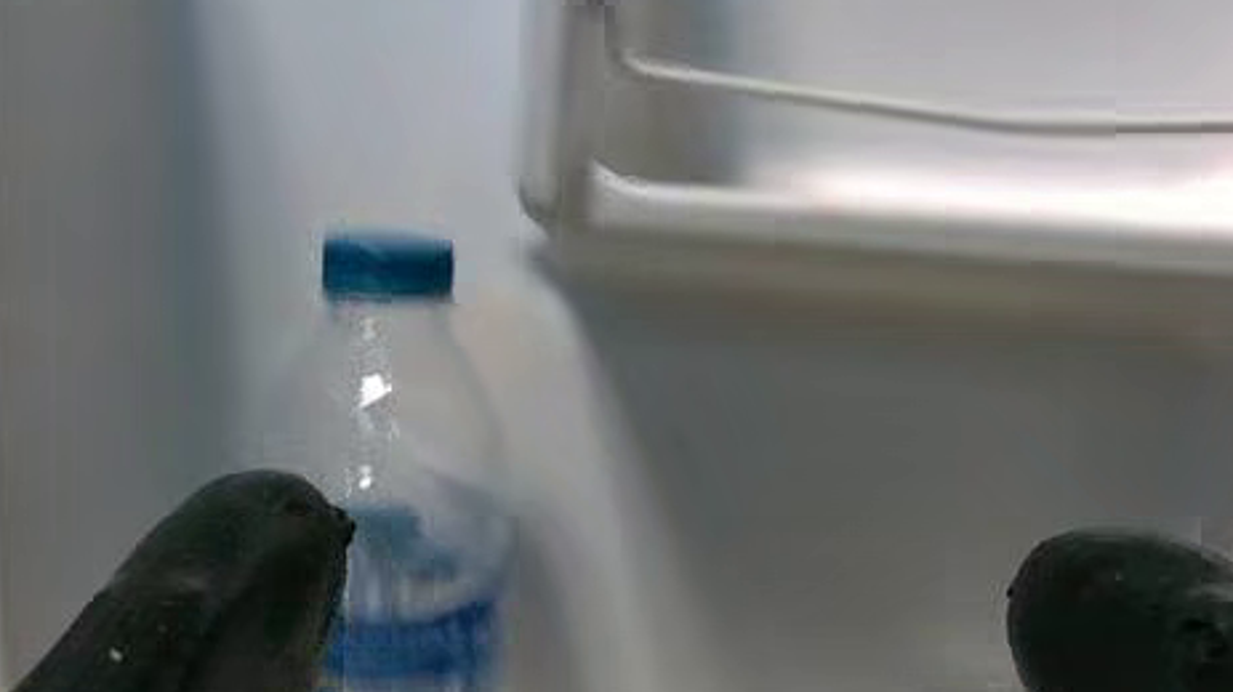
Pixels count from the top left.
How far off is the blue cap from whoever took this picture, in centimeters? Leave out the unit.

26.3

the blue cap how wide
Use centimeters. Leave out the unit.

1.6

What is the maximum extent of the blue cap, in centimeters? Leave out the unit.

3.2

